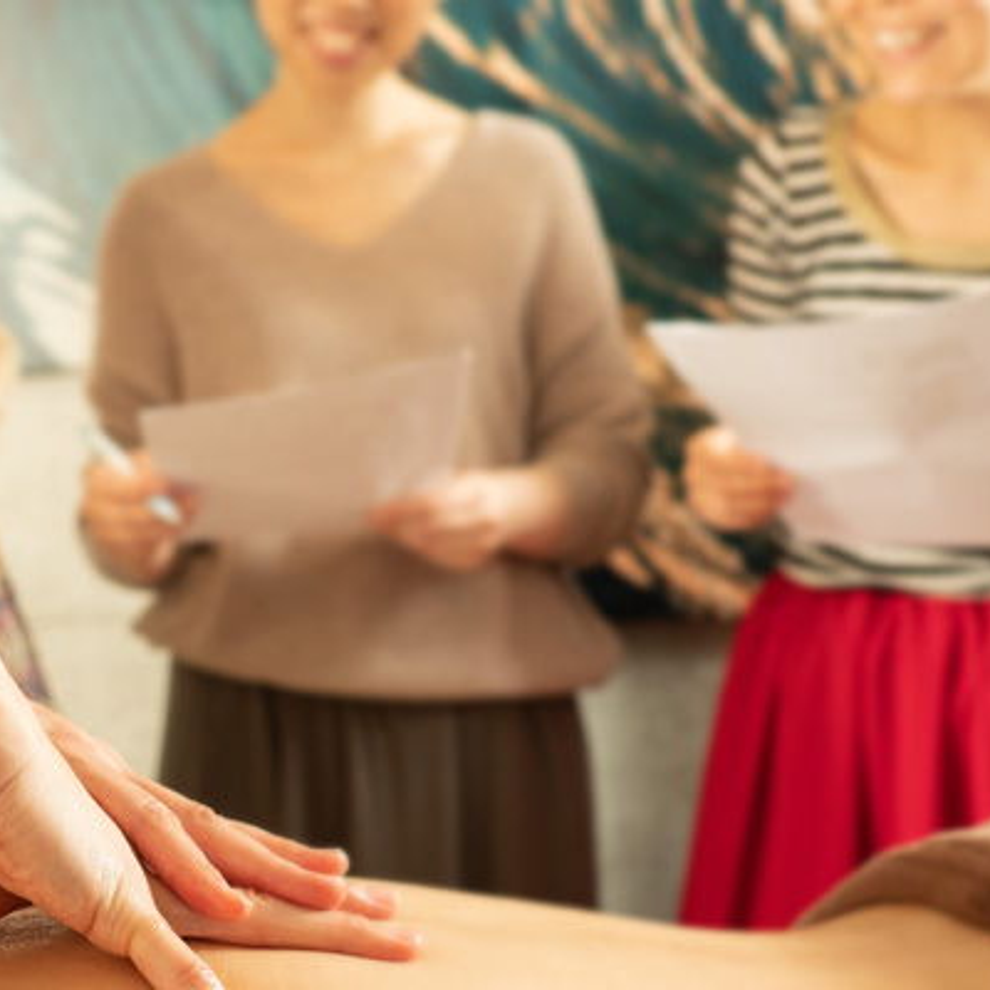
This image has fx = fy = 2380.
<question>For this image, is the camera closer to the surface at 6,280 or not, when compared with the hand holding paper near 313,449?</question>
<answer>No.</answer>
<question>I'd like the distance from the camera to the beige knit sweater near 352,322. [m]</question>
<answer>2.161 m from the camera.</answer>
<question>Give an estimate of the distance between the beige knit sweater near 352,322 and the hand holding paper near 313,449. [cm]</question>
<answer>Best guess: 23.1 cm.</answer>
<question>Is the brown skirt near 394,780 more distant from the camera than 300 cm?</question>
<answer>No.</answer>
